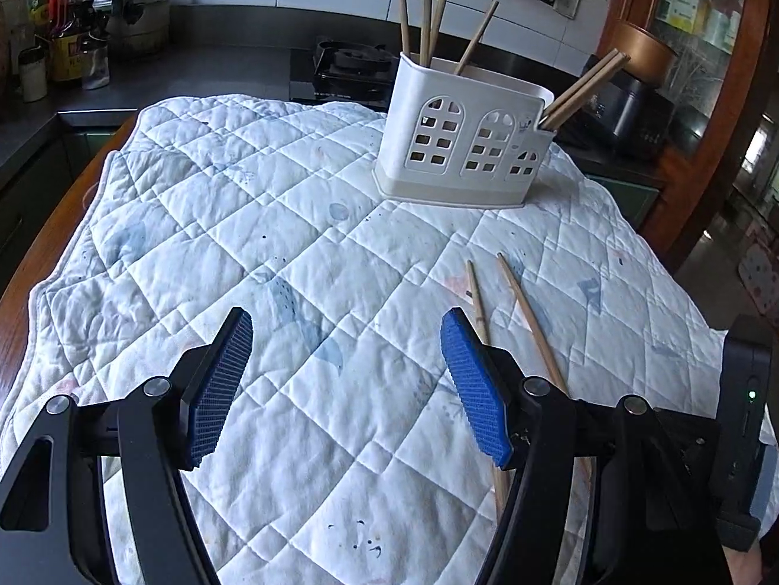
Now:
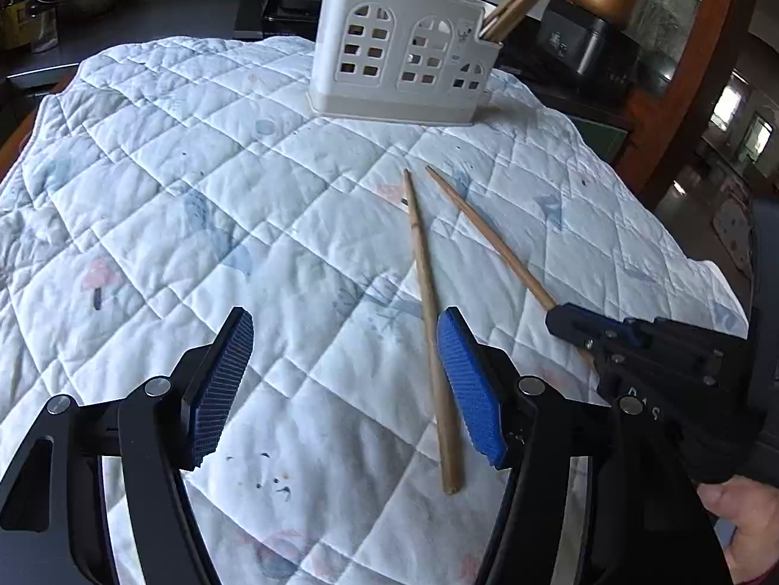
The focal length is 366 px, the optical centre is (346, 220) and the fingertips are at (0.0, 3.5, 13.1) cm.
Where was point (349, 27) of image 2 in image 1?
[421, 119]
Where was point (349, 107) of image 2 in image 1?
[415, 192]
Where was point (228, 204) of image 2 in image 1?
[314, 296]
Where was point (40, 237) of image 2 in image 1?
[123, 313]
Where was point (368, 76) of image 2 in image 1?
[435, 164]
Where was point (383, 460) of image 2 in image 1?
[453, 522]
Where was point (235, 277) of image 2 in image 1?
[328, 369]
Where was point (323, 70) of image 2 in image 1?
[393, 156]
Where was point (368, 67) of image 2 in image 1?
[436, 156]
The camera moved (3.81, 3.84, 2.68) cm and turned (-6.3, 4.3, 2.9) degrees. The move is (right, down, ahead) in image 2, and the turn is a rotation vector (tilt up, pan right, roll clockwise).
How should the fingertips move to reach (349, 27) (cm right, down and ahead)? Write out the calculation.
Same point in image 1: (421, 119)
Lens distortion: too large to triangulate
Depth by eye ≈ 29.2 cm
Right of the camera ≈ 0.2 cm
Down from the camera ≈ -17.1 cm
From the fingertips = (right, down, depth) − fingertips = (0.2, -17.1, 29.2) − (0.0, 3.5, 13.1) = (0.2, -20.6, 16.1) cm
If I closed now, would that point be between the fingertips? no
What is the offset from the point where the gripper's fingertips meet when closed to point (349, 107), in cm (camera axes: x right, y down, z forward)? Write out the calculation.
Same point in image 1: (415, 192)
Lens distortion: too large to triangulate
Depth by eye ≈ 35.2 cm
Right of the camera ≈ 0.3 cm
Down from the camera ≈ -11.2 cm
From the fingertips = (right, down, depth) − fingertips = (0.3, -11.2, 35.2) − (0.0, 3.5, 13.1) = (0.3, -14.7, 22.1) cm
If I closed now, would that point be between the fingertips? no
